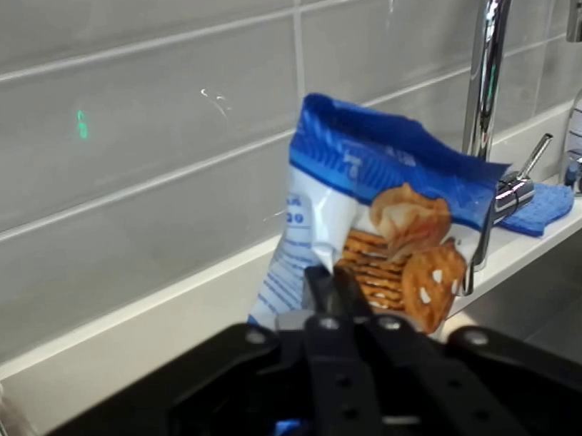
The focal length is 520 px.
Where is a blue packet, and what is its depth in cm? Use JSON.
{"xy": [390, 194], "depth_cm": 16.7}
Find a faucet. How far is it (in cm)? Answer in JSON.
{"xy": [476, 137], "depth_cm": 58.7}
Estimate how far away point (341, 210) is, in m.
0.165
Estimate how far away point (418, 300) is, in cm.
17.3
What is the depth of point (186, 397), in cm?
9.8
